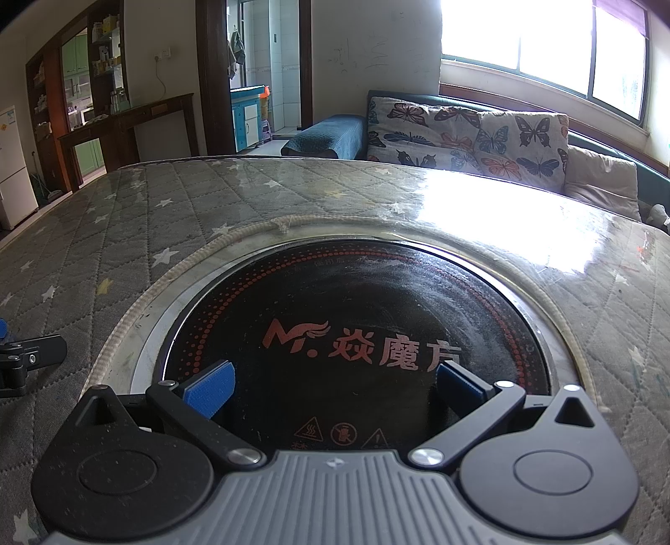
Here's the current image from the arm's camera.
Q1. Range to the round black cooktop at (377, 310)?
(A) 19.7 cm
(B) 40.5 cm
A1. (A) 19.7 cm

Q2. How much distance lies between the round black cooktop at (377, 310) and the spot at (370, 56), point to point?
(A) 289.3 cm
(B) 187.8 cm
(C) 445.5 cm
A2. (B) 187.8 cm

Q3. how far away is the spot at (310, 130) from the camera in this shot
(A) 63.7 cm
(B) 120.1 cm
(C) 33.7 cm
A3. (B) 120.1 cm

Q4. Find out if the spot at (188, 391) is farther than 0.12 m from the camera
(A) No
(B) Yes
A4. (A) No

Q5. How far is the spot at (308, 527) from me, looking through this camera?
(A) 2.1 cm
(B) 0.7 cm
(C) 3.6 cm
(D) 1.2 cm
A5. (C) 3.6 cm

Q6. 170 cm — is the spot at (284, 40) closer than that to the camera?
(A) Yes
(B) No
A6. (B) No

